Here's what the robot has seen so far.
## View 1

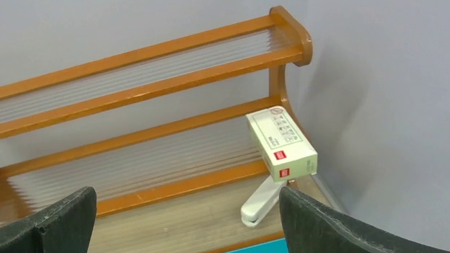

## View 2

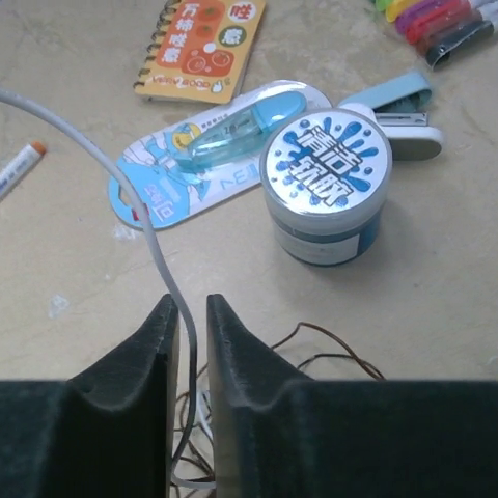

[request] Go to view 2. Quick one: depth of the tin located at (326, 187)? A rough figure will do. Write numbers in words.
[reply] nine inches
